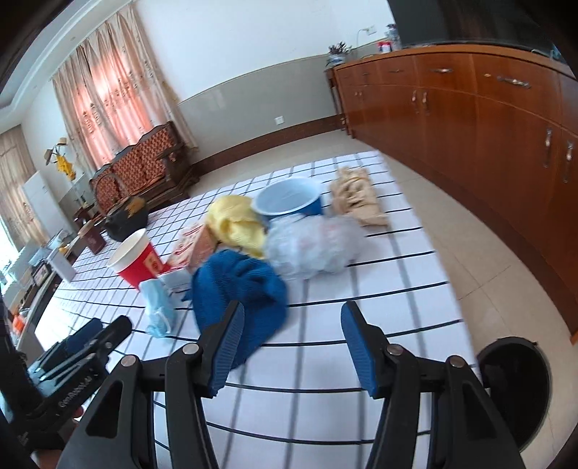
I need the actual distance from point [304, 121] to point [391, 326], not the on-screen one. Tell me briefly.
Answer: Just about 2.62 meters.
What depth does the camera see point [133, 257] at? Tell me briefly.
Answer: Maybe 0.22 meters.
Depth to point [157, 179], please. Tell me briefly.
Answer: Close to 1.80 meters.
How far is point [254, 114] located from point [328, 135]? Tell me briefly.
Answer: It's about 0.86 meters.
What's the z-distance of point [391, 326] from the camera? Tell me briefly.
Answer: Looks like 0.15 meters.
